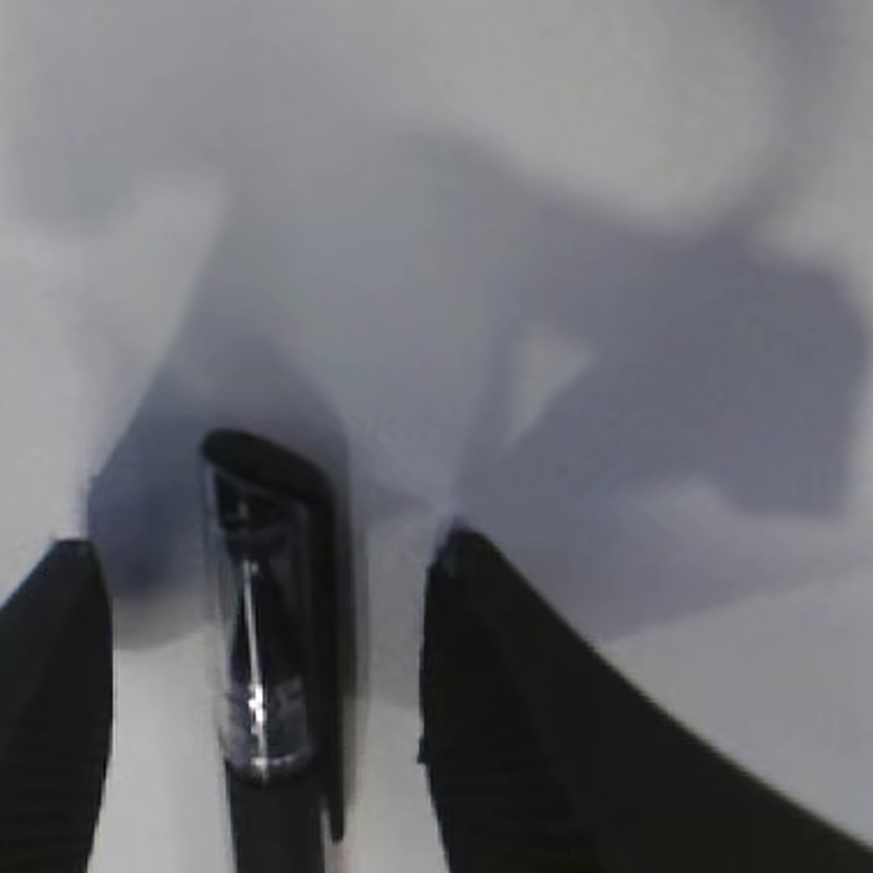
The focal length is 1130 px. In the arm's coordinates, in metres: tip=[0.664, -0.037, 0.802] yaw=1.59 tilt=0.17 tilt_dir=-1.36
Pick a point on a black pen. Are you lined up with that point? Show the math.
Black pen: pixel (270, 678)
Going straight down, the gripper lands at: (262, 569)
Gap right in the image ≈ 0.002 m
Gap up in the image ≈ -0.007 m
Image right, in the arm's axes = (cos(yaw), sin(yaw)) = (cos(1.59), sin(1.59)) = (-0.019, 1.000)
Image up, in the arm's axes = (-sin(yaw), cos(yaw)) = (-1.000, -0.019)
Move = gap right × image right + gap up × image up = 0.002 × (-0.019, 1.000) + (-0.007) × (-1.000, -0.019) = (0.007, 0.002) m
Target = tip + move = (0.664, -0.037) + (0.007, 0.002) = (0.671, -0.035) m
Length of the move = √(0.007² + 0.002²) = 0.007 m
Lined up (within 0.02 m)? 0.007 < 0.02, so yes
